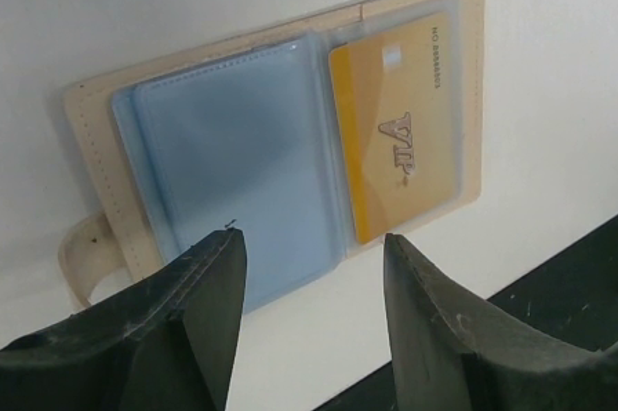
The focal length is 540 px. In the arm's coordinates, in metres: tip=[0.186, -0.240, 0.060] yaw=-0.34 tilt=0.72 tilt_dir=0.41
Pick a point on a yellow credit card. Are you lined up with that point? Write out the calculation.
Yellow credit card: pixel (392, 77)
Spot straight below the gripper: (241, 179)
Gap right in the image ≈ 0.065 m
Gap up in the image ≈ 0.027 m
Image right, in the arm's axes = (cos(yaw), sin(yaw)) = (cos(-0.34), sin(-0.34)) = (0.943, -0.333)
Image up, in the arm's axes = (-sin(yaw), cos(yaw)) = (0.333, 0.943)
Move = gap right × image right + gap up × image up = 0.065 × (0.943, -0.333) + 0.027 × (0.333, 0.943) = (0.070, 0.004) m
New position = tip + move = (0.186, -0.240) + (0.070, 0.004) = (0.256, -0.236) m
Distance to move = √(0.070² + 0.004²) = 0.070 m
Lined up (within 0.02 m)? 0.070 ≥ 0.02, so no
